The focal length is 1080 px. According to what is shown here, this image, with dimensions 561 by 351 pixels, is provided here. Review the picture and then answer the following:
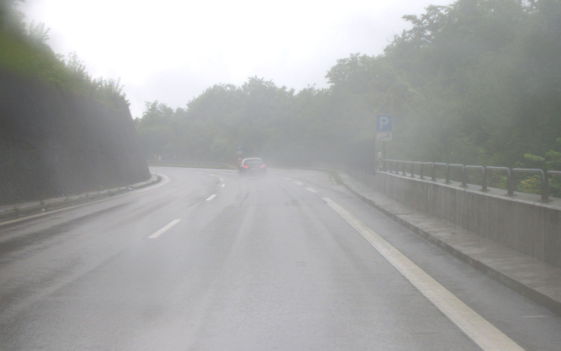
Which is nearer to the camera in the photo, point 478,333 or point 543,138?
point 478,333

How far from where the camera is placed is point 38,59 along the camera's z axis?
4676cm

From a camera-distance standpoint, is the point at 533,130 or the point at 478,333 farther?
the point at 533,130

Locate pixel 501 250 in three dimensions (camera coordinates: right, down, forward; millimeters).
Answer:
(3109, 1044, 15091)

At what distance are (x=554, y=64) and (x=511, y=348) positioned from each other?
22334 mm

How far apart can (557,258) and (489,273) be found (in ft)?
2.75

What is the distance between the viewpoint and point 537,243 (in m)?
14.0

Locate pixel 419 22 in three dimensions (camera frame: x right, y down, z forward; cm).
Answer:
(492, -540, 3809)

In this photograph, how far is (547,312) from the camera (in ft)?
33.8

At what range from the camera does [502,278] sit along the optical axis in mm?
12904

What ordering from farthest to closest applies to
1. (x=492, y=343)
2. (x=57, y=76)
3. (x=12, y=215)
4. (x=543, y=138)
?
(x=57, y=76) > (x=543, y=138) > (x=12, y=215) > (x=492, y=343)

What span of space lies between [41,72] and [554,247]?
34586 millimetres

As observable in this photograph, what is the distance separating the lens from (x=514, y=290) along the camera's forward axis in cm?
1192

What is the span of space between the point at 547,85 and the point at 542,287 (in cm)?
1814

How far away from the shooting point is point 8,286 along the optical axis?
509 inches

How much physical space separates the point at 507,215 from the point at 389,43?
22911 millimetres

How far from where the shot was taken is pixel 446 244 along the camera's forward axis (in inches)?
1508

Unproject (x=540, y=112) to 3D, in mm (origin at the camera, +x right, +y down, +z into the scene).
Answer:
(8352, -2005, 34527)

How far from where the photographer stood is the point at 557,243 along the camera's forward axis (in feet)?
42.9

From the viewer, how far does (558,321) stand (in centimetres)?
992

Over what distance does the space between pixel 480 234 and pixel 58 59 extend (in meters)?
34.6

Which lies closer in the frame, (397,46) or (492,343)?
(492,343)

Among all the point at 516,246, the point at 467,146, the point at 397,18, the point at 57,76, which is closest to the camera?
the point at 516,246
